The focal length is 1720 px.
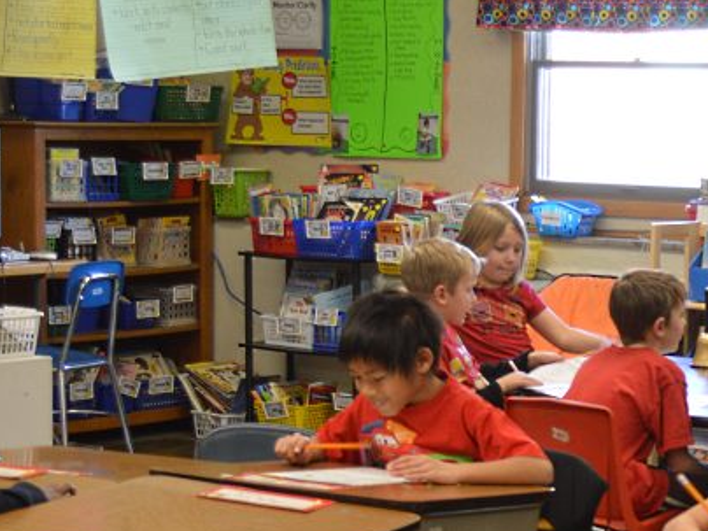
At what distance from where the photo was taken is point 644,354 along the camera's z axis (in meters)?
4.39

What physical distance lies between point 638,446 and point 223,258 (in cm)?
492

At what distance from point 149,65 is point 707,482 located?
392cm

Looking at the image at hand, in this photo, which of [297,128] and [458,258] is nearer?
[458,258]

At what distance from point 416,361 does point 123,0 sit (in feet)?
14.4

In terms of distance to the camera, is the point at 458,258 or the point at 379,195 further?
the point at 379,195

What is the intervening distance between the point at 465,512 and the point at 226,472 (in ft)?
2.05

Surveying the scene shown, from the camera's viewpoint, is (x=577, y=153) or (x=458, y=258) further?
(x=577, y=153)

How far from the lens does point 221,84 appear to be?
354 inches

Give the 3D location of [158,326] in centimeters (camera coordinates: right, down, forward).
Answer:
(-96, 30, 867)

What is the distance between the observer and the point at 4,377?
5.12 metres

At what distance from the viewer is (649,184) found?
25.8ft

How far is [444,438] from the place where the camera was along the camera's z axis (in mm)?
3595

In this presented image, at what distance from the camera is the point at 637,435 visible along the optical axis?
4.36 meters

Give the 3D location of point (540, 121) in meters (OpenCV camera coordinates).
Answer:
(0.89, -0.68, 8.14)

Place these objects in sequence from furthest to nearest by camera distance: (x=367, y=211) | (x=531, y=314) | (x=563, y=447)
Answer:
(x=367, y=211) > (x=531, y=314) > (x=563, y=447)

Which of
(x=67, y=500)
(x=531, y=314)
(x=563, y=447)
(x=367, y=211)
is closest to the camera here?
(x=67, y=500)

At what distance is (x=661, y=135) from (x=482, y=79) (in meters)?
0.92

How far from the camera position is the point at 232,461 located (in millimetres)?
4104

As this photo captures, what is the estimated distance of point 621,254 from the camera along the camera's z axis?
7804 mm

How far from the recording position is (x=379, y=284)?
813cm

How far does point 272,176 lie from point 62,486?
5626mm

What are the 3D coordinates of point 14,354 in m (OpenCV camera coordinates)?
(-0.98, 0.26, 5.19)
